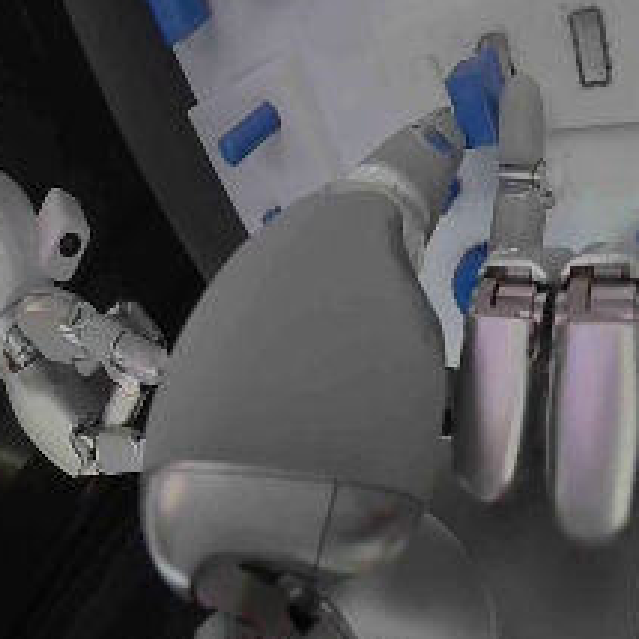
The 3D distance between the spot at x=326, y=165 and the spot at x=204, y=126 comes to 127mm.
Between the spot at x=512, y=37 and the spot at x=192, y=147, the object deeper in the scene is the spot at x=192, y=147.
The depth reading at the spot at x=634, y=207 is 128mm.
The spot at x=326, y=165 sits 233mm from the camera.
